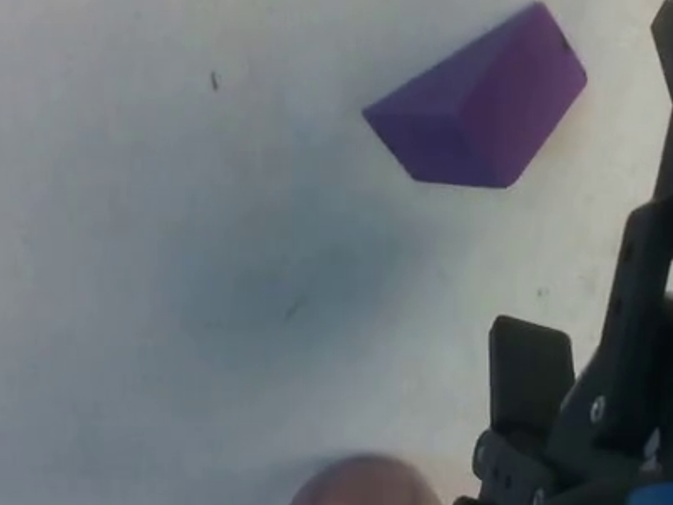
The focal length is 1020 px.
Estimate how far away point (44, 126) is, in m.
0.284
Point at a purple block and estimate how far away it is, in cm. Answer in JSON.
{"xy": [470, 121], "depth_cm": 25.9}
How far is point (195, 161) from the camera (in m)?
0.295
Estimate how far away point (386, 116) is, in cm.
28.2
